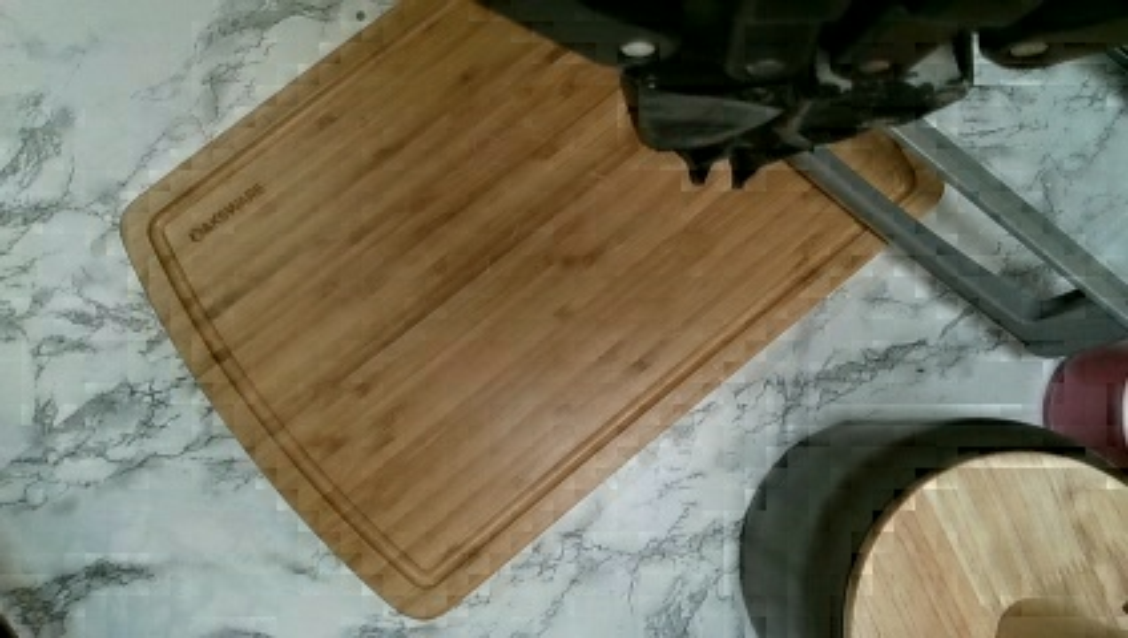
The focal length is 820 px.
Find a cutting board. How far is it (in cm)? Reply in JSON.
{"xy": [506, 307], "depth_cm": 47.0}
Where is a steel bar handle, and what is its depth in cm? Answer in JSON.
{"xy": [959, 251], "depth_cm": 46.2}
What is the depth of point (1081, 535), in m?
0.321
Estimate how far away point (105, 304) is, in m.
0.482
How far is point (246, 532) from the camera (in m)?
0.461
